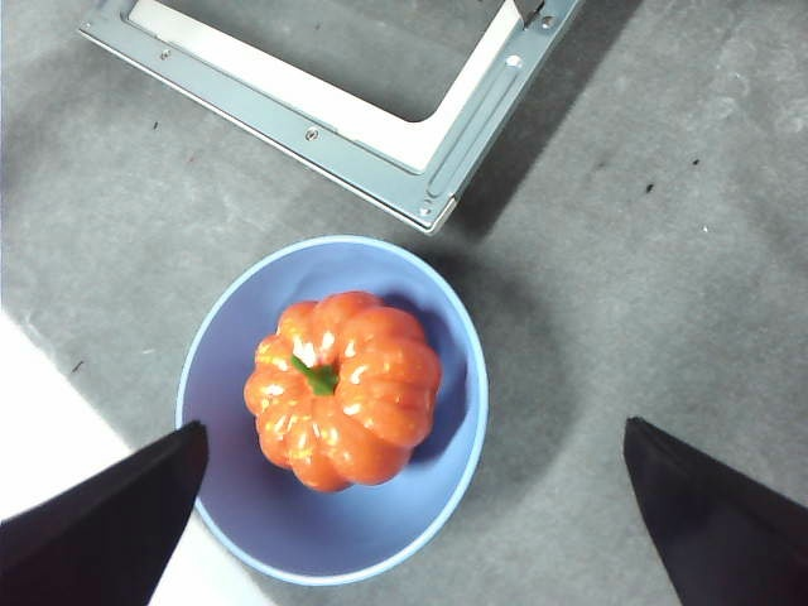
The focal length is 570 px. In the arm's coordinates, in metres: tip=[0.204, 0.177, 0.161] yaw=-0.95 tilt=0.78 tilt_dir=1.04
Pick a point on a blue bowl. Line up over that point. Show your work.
Blue bowl: at (314, 529)
Where the gripper would land: (533, 466)
Error right in the picture ≈ -0.089 m
Error up in the picture ≈ -0.026 m
Picture right, in the arm's axes = (cos(yaw), sin(yaw)) = (cos(-0.95), sin(-0.95)) = (0.582, -0.813)
Picture up, in the arm's axes = (-sin(yaw), cos(yaw)) = (0.813, 0.582)
Move = error right × picture right + error up × picture up = -0.089 × (0.582, -0.813) + (-0.026) × (0.813, 0.582) = (-0.073, 0.057) m
New position = tip + move = (0.204, 0.177) + (-0.073, 0.057) = (0.131, 0.234) m
Length of the move = √((-0.073)² + 0.057²) = 0.093 m
Already lined up (within 0.02 m)? 0.093 ≥ 0.02, so no
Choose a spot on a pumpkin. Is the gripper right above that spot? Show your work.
Pumpkin: at (345, 390)
Where the gripper would land: (533, 466)
Error right in the picture ≈ -0.058 m
Error up in the picture ≈ 0.025 m
Picture right, in the arm's axes = (cos(yaw), sin(yaw)) = (cos(-0.95), sin(-0.95)) = (0.582, -0.813)
Picture up, in the arm's axes = (-sin(yaw), cos(yaw)) = (0.813, 0.582)
Move = error right × picture right + error up × picture up = -0.058 × (0.582, -0.813) + 0.025 × (0.813, 0.582) = (-0.013, 0.062) m
New position = tip + move = (0.204, 0.177) + (-0.013, 0.062) = (0.191, 0.239) m
Length of the move = √((-0.013)² + 0.062²) = 0.063 m
Lined up (within 0.02 m)? 0.063 ≥ 0.02, so no
